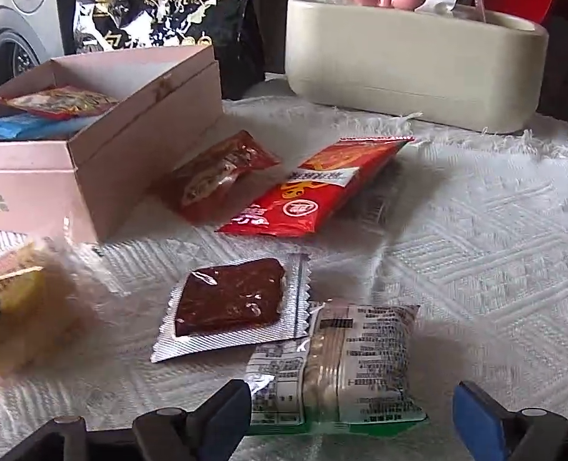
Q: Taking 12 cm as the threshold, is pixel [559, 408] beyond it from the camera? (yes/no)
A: Yes
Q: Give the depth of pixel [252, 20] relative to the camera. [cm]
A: 43.1 cm
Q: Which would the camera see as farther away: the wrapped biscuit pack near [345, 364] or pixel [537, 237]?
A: Pixel [537, 237]
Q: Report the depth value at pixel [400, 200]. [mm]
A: 289 mm
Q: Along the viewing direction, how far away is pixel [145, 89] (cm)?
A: 29.2 cm
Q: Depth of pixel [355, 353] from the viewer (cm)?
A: 16.4 cm
